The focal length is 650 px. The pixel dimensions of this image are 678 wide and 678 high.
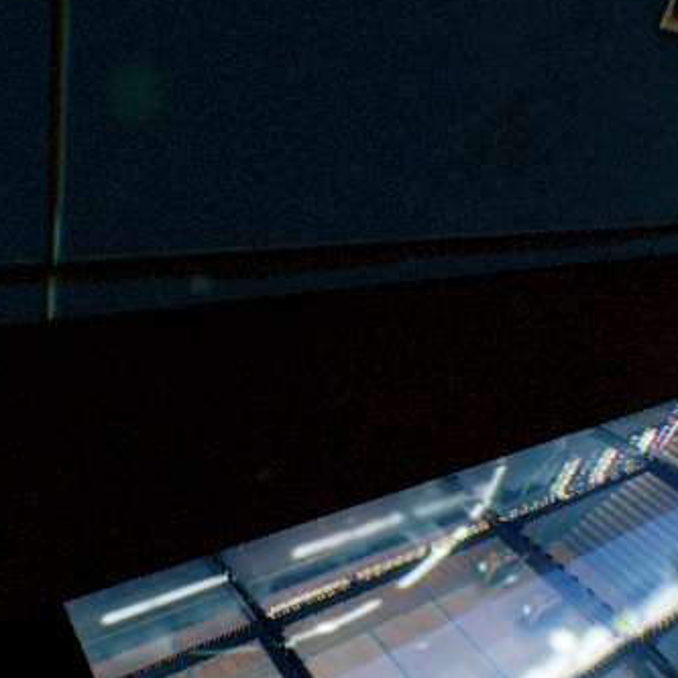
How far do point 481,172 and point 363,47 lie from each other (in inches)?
26.8

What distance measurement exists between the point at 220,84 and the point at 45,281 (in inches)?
23.6

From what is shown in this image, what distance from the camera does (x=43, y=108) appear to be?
1.26 metres

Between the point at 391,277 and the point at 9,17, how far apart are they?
54.8 inches

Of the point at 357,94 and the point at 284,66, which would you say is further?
the point at 357,94

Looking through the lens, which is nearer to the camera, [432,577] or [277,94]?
[277,94]

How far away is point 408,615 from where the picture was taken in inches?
865

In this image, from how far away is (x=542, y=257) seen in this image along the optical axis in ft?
9.08

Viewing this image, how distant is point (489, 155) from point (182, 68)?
1117 millimetres

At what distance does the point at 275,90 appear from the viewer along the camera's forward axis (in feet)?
5.18

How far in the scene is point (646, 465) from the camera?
20.8m

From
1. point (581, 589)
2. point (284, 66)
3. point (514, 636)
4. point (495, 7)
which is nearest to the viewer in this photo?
point (284, 66)

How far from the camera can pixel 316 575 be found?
24.0 metres

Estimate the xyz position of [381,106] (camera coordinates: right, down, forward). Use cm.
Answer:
(9, -60, 181)

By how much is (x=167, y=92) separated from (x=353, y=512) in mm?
27301

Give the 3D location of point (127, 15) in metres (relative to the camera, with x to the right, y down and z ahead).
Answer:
(-0.42, -0.63, 1.28)

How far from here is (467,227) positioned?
7.59 ft

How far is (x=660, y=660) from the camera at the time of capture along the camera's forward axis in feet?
45.5

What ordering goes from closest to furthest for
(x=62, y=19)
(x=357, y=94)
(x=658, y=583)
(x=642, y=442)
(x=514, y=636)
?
1. (x=62, y=19)
2. (x=357, y=94)
3. (x=514, y=636)
4. (x=658, y=583)
5. (x=642, y=442)

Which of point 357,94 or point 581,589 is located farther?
point 581,589

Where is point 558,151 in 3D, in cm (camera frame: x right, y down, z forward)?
(71, -62, 241)

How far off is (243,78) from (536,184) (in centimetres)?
127

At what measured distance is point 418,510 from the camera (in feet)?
95.0
